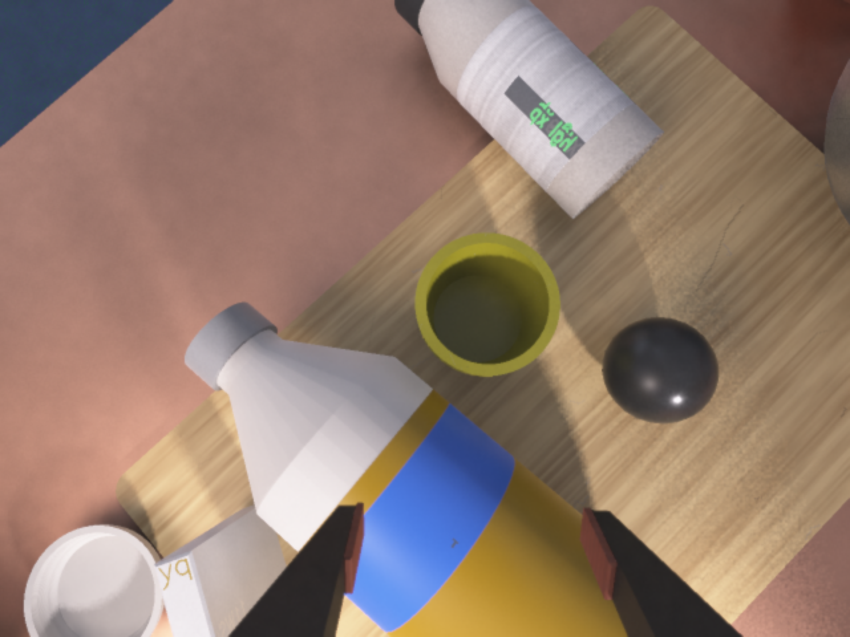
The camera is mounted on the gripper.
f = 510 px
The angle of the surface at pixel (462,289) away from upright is 90 deg.
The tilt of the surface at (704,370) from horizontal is 25 deg.
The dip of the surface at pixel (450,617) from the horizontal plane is 17 deg.
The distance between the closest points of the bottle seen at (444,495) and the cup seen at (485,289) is 0.010m.
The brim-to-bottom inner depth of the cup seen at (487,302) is 0.038m.
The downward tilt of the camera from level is 82 deg.
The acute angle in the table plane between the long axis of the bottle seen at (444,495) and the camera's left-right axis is 40 deg.
